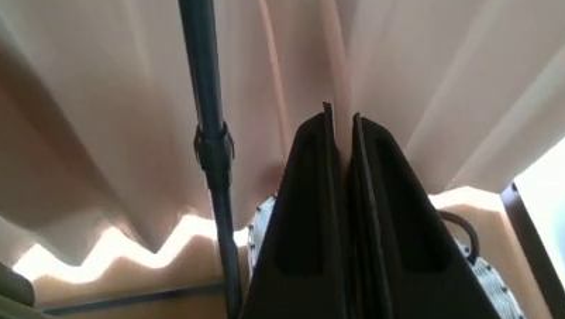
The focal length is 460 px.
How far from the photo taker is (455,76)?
792mm

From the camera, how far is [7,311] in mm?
465

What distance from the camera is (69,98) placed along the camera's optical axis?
62.7 cm

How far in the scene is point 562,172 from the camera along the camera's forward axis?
1.05 m

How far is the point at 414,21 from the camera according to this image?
0.67 metres

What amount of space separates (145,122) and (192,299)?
52.3 cm

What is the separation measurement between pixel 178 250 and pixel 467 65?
776 mm

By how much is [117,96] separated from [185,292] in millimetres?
590

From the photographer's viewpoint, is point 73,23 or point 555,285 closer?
point 73,23

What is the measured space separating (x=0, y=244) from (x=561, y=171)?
4.110ft

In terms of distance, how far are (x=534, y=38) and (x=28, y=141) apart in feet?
2.65

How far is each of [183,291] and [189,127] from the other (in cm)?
48.4

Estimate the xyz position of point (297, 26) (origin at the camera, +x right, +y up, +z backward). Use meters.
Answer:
(0.022, 0.176, -0.601)

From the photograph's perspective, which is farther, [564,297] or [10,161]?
[564,297]

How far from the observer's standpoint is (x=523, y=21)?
679mm

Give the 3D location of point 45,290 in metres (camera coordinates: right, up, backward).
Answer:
(-0.525, -0.290, -1.052)

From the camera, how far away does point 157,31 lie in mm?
557

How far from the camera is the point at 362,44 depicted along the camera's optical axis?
0.68m

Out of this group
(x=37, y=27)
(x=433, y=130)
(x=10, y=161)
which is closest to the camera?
(x=37, y=27)

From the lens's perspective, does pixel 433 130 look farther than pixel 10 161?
Yes

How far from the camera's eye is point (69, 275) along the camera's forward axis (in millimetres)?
1072

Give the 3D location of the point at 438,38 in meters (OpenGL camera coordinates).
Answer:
(0.246, 0.188, -0.698)

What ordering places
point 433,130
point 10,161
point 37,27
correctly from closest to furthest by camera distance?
1. point 37,27
2. point 10,161
3. point 433,130
